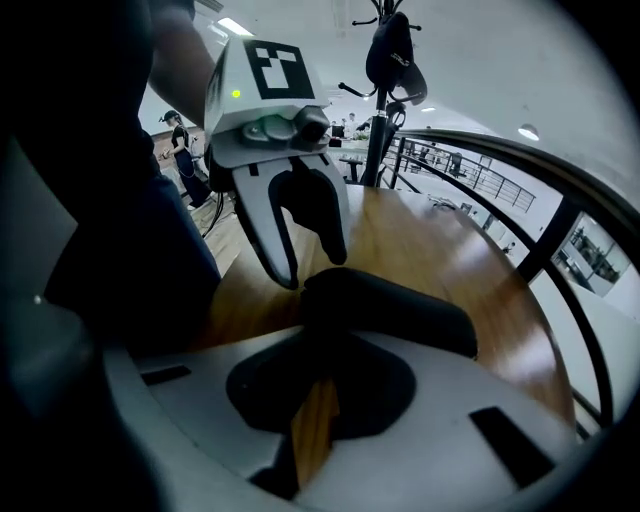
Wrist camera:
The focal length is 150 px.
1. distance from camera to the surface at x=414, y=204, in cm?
40.6 cm from the camera.
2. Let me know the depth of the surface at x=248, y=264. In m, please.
About 0.221 m.
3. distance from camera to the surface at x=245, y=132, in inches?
3.0 in, roughly.
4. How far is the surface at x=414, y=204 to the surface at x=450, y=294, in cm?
~31.5 cm
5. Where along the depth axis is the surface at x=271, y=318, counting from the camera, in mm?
The surface at x=271, y=318 sits about 158 mm away.
